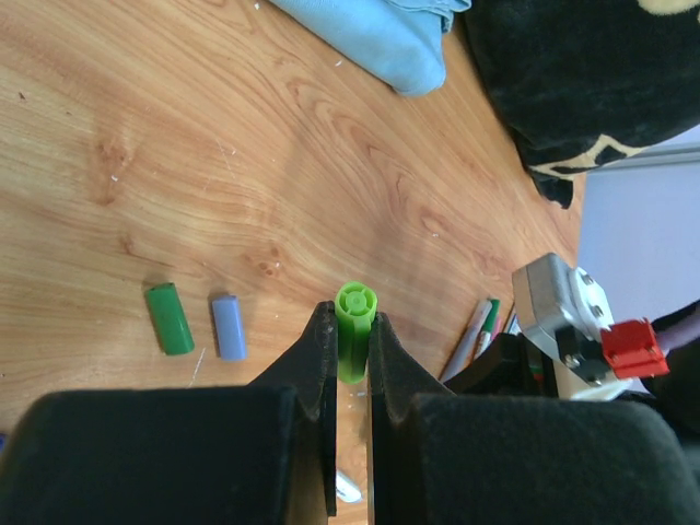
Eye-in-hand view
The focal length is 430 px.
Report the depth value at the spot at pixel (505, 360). It's 9.2 in away.
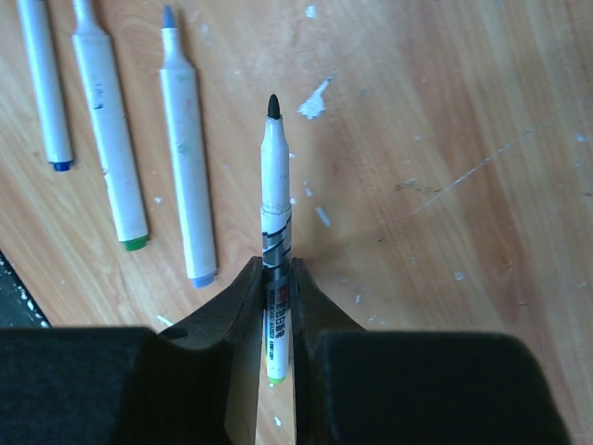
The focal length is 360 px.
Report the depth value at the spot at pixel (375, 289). It's 5.7 in away.
